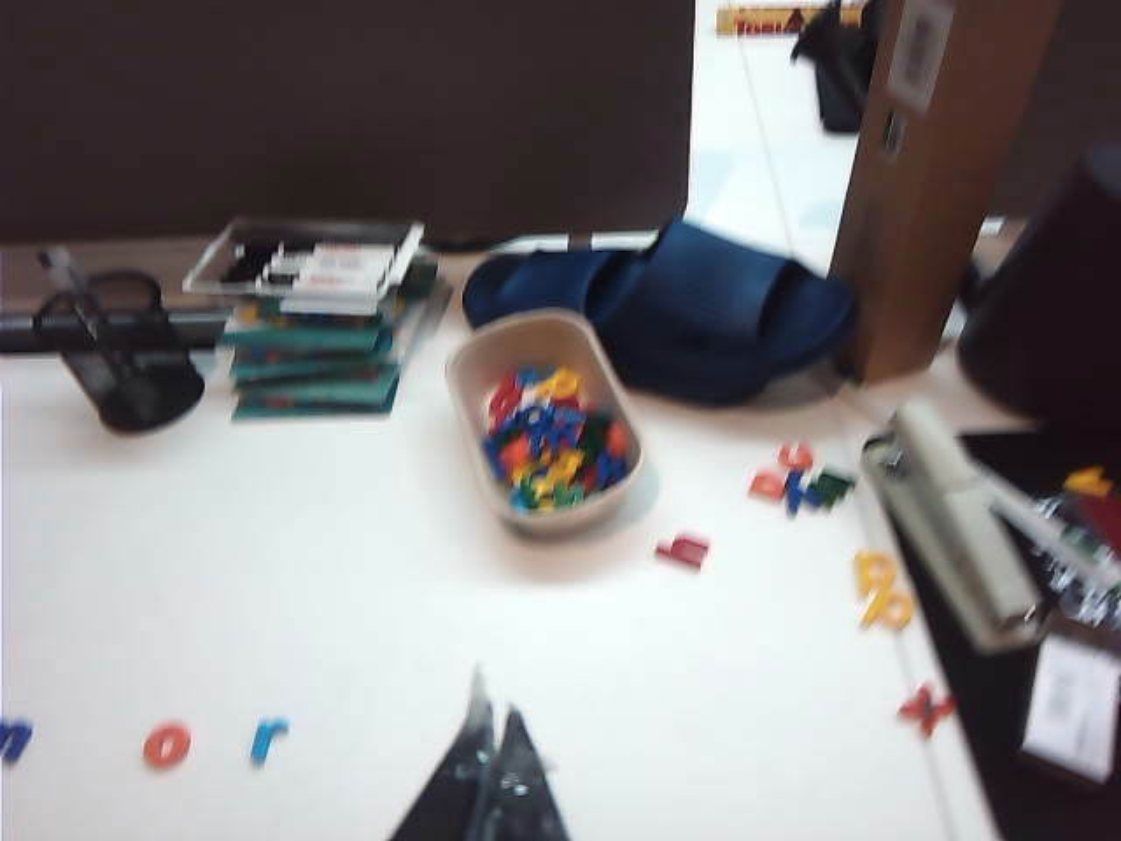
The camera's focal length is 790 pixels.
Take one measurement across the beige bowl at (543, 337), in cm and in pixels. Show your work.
Real size ~ 11.5 cm
Edges: (467, 448), (623, 396)
Size in the image = sqrt((623 - 467)**2 + (448 - 396)**2) = 164 px
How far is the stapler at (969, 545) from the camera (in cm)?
45.7
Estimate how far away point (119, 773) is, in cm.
45.0
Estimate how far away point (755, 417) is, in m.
0.612
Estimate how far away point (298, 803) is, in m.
0.432
